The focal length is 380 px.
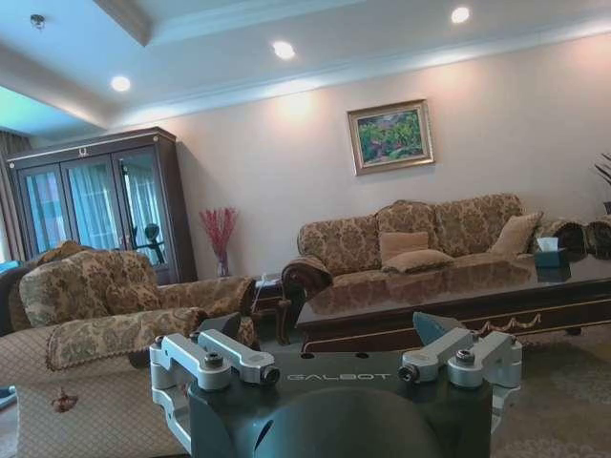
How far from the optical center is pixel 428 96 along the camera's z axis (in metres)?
3.794

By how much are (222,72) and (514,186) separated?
3071 mm

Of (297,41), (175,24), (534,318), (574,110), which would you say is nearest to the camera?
(534,318)

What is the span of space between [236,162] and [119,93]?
131.7 centimetres

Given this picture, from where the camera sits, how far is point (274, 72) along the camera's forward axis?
12.562ft

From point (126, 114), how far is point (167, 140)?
2.292ft

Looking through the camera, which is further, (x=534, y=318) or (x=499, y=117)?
(x=499, y=117)

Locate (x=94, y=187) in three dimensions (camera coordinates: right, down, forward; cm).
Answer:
(-210.4, -47.4, 366.9)

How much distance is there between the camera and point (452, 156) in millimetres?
3784

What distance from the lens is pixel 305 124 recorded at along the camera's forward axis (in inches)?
153.13

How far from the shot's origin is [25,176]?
371.3 cm

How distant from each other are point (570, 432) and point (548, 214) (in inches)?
107.96

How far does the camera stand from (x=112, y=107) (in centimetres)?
400.5

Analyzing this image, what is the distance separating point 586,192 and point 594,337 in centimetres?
201.8

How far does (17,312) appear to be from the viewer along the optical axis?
5.427 feet

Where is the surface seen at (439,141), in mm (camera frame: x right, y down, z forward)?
(1303, -946, 3792)

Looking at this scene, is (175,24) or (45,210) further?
(45,210)

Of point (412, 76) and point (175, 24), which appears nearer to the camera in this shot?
point (175, 24)

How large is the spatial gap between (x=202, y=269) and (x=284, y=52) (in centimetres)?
228.8

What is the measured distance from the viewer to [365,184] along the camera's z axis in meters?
3.855

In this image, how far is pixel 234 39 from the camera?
306.7 centimetres

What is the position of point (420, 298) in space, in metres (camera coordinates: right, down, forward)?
(0.524, 0.296, 1.793)

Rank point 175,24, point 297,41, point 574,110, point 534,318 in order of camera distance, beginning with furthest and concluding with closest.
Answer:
point 574,110 > point 297,41 > point 175,24 > point 534,318
